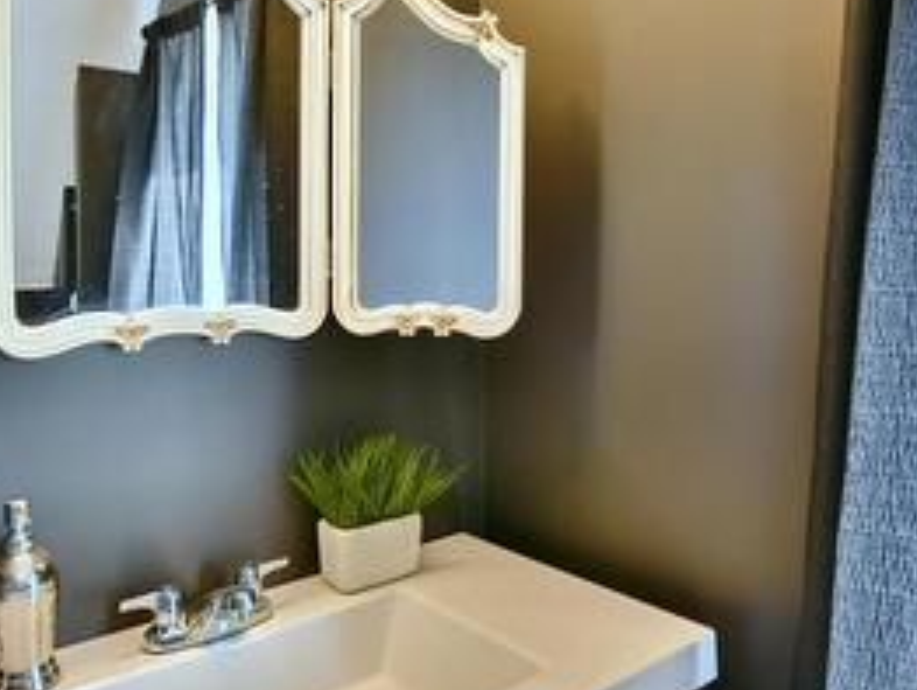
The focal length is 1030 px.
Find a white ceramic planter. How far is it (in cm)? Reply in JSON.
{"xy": [369, 551], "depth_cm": 110.5}
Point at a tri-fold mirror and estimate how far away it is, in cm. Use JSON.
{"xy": [106, 131], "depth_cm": 95.0}
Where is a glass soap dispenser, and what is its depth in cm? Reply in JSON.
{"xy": [22, 611], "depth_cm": 88.4}
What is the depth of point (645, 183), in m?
1.112
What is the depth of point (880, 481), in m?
0.817
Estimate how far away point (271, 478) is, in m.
1.120
